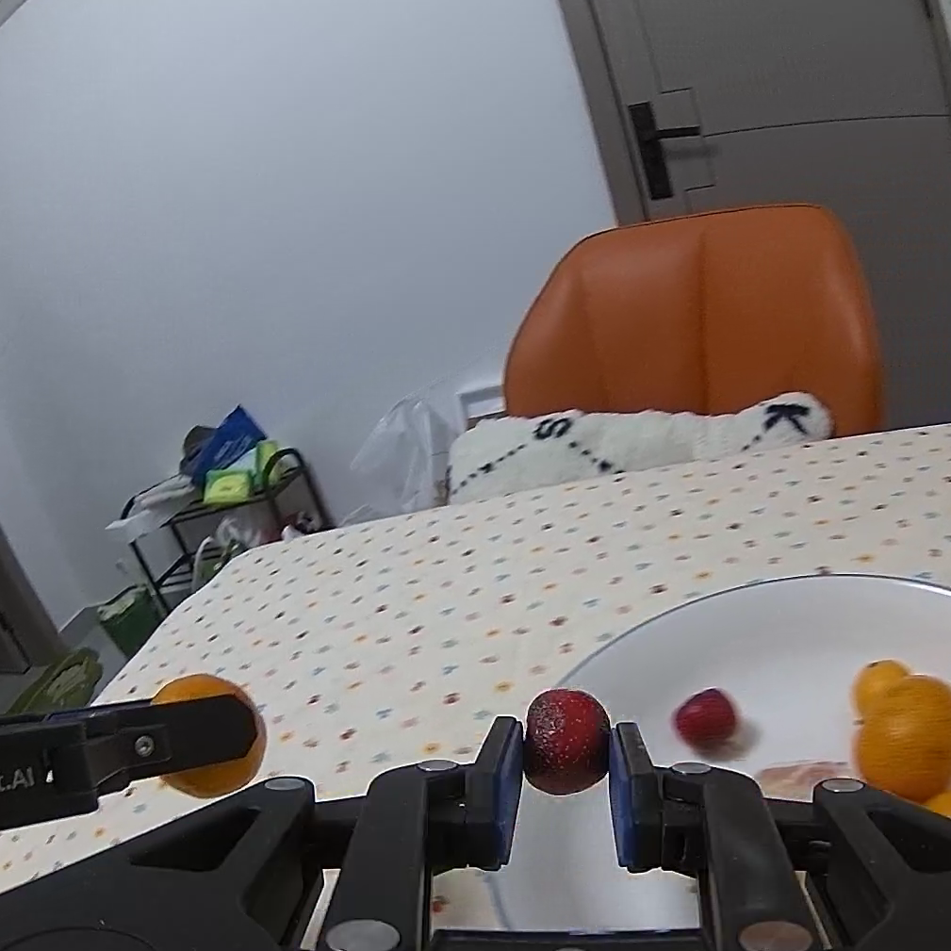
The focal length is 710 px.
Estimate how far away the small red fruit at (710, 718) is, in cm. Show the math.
Physical size ≈ 2.3 cm
Edges: (678, 735), (734, 707)
Size in the image = √((734 - 678)² + (735 - 707)²) = 63 px
Distance from the camera = focal length · physical size / size in the image = 710 · 2.3 / 63 = 25.9 cm
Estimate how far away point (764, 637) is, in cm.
28.2
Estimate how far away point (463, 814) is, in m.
0.096
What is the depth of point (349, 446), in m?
1.921
